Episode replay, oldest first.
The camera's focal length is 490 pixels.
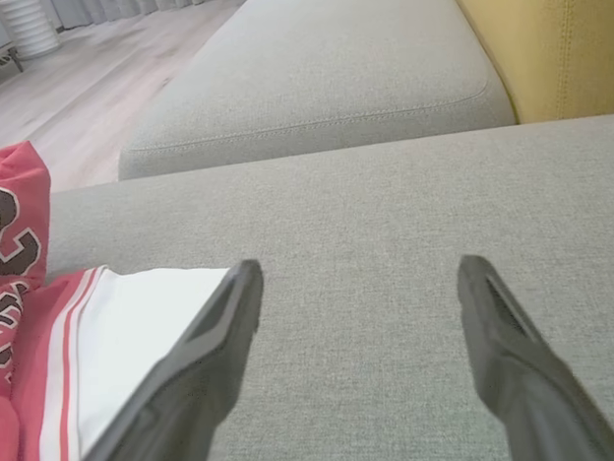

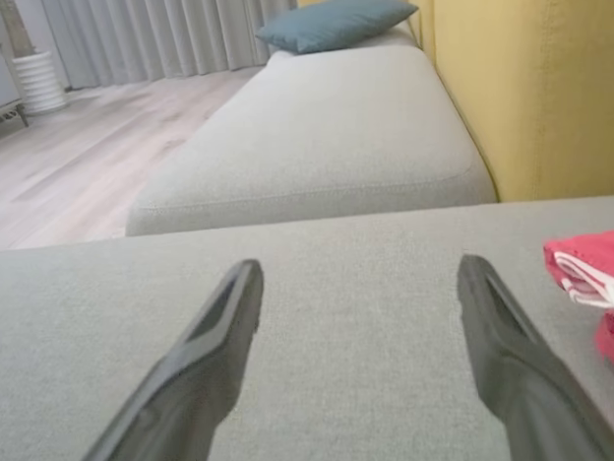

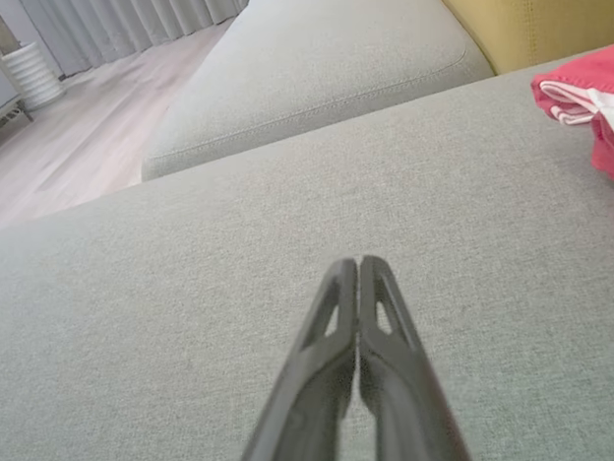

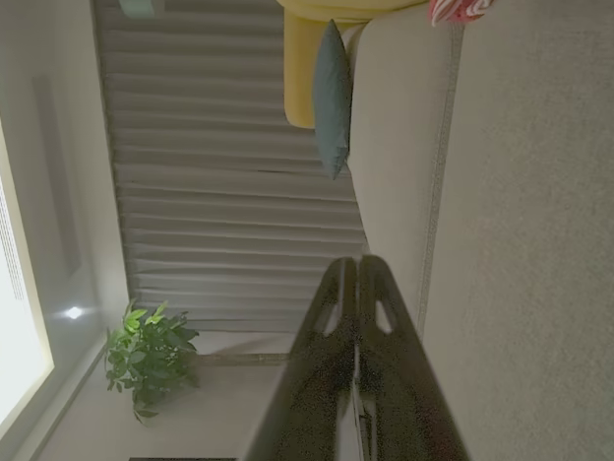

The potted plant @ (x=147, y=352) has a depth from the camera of 362.8 centimeters.
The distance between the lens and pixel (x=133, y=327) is 379.8 centimeters.
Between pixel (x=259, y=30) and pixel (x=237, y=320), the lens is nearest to pixel (x=259, y=30).
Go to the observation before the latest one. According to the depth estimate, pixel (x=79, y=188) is 182.9 centimeters from the camera.
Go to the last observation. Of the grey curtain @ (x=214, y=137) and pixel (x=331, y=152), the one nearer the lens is pixel (x=331, y=152).
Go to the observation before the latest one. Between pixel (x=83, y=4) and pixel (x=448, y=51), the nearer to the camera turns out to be pixel (x=448, y=51).
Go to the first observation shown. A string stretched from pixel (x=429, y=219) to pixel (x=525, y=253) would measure 7.0 centimeters.
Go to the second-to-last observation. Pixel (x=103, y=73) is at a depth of 369.8 centimeters.
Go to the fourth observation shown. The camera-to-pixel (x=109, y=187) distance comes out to 411.3 centimeters.
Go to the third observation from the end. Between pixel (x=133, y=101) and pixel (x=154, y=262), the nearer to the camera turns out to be pixel (x=154, y=262).
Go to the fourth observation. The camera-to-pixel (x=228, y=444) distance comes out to 332.5 centimeters.
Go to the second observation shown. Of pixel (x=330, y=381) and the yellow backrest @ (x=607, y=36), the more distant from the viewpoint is the yellow backrest @ (x=607, y=36).
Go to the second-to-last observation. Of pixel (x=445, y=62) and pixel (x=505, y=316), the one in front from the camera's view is pixel (x=505, y=316).
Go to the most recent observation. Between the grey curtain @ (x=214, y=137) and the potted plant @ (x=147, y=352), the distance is 172.0 centimeters.
